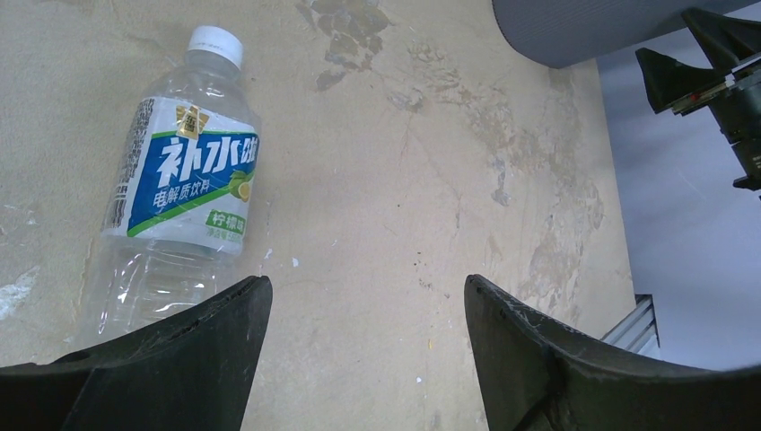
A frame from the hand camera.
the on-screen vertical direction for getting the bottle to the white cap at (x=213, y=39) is up
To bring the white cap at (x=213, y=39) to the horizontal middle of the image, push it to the right.
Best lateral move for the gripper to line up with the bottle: left.
